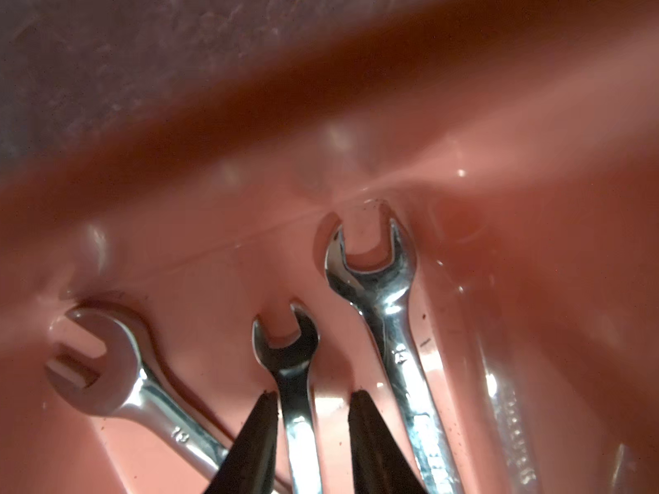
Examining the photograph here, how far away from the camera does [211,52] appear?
84mm

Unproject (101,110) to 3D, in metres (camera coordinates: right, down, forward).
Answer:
(-0.075, -0.042, 0.086)

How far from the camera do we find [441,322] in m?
0.10

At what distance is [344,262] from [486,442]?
8.4 centimetres

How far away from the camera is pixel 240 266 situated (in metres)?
0.09

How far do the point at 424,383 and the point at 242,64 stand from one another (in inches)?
4.58

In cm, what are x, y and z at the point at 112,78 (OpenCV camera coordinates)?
(-7.0, -5.0, 8.4)

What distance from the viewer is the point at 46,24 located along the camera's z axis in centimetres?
8.1

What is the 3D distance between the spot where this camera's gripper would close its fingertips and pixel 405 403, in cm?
3.3

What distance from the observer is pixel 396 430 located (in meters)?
0.10

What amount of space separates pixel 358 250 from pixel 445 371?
0.170ft

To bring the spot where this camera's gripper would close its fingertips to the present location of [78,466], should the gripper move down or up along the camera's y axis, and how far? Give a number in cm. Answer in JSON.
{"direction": "down", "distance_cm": 2.5}

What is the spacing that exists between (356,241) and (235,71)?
63mm

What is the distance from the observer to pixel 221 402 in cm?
10.3

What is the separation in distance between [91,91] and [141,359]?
0.09 metres

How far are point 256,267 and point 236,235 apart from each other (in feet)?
0.04

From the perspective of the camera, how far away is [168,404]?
0.325 ft

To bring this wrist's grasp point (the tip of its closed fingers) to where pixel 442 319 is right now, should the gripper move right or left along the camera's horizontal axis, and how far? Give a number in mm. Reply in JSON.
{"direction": "right", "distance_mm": 44}

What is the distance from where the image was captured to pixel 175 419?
3.94 inches

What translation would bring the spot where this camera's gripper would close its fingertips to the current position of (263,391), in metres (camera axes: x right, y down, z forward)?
(-0.019, 0.000, 0.007)

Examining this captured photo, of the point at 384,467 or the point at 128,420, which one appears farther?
the point at 128,420

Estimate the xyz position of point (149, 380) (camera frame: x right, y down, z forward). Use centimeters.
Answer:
(-6.5, 4.5, 9.7)

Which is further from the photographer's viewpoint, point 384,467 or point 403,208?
point 403,208

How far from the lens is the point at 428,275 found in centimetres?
9.5
